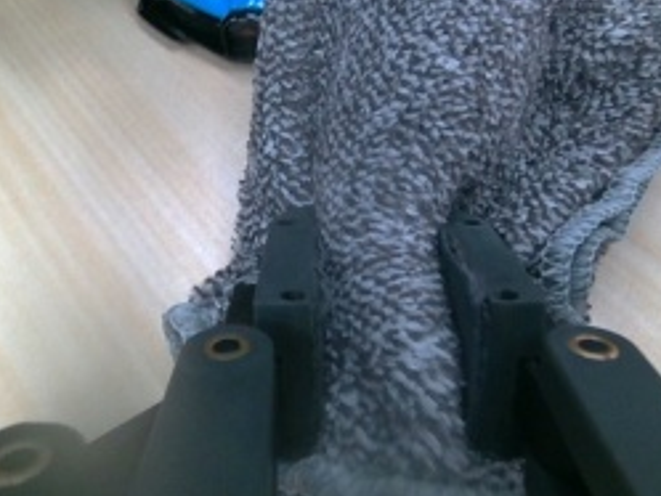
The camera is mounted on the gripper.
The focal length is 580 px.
- how far is the spot at pixel (256, 346) from the spot at pixel (441, 184) in real life
A) 1.6 cm
B) 3.5 cm
- B)
- which one is more distant the spot at pixel (441, 184) or the spot at pixel (11, 319)
A) the spot at pixel (441, 184)
B) the spot at pixel (11, 319)
- B)
- I want to know how far the spot at pixel (256, 346) is from the camera.
A) 3.3 cm
B) 6.4 cm
- B)
- From where the camera sits, does the spot at pixel (649, 123) lie nearer than the spot at pixel (35, 104)?
A) Yes
B) No
- A)
- Distance of the spot at pixel (38, 80) from the lens?
A) 15.0 cm
B) 7.8 cm
- A)
- how far between the spot at pixel (181, 147) and the spot at pixel (38, 80)
A) 3.1 cm
B) 1.3 cm
C) 4.7 cm
D) 2.0 cm
- C)
- Camera distance of the spot at pixel (181, 147)?
A) 7.5 cm
B) 14.0 cm
C) 26.2 cm
- B)
- Based on this photo, what's the distance between the spot at pixel (11, 319) and the spot at pixel (35, 104)?
A) 11.8 cm
B) 5.8 cm
C) 48.9 cm
D) 24.0 cm
- B)
